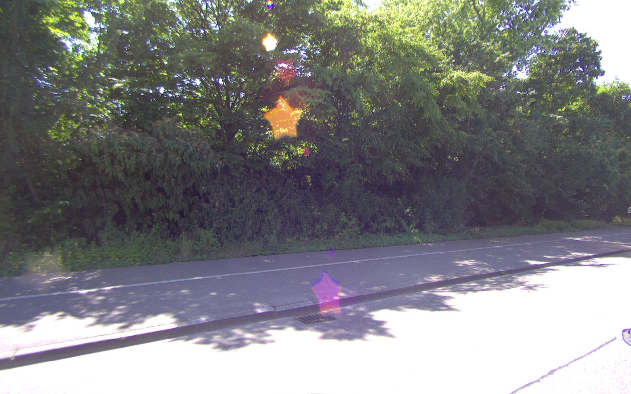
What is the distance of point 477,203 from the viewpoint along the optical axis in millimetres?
17587

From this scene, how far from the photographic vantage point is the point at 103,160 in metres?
8.38

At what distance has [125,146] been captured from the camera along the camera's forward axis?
807cm

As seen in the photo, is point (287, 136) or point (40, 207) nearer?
point (40, 207)

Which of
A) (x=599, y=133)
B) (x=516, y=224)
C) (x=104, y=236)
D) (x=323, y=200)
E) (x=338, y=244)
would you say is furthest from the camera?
(x=599, y=133)

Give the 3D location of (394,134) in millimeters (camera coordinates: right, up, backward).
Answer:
(3024, 2476, -12809)

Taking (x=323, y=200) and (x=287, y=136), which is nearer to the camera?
(x=287, y=136)

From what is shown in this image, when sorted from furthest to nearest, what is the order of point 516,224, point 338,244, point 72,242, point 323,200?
1. point 516,224
2. point 323,200
3. point 338,244
4. point 72,242

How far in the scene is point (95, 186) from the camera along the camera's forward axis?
384 inches

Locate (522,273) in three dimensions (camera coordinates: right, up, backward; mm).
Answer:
(4834, -1682, -7635)

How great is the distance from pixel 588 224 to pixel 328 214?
19.6 meters

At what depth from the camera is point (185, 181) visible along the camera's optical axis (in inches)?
390

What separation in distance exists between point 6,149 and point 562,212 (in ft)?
94.1

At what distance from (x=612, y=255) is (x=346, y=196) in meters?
8.61

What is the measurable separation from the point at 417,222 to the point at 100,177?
480 inches

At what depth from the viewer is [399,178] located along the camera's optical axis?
1564cm

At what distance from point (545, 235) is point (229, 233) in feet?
46.4

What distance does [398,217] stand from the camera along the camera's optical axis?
45.6ft

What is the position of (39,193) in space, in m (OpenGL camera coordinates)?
(-7.52, 0.15, -8.75)

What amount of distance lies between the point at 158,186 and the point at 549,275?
11.1m

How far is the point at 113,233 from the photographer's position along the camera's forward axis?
31.5 ft

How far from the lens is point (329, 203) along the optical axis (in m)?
11.5

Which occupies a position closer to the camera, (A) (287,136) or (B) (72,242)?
(B) (72,242)
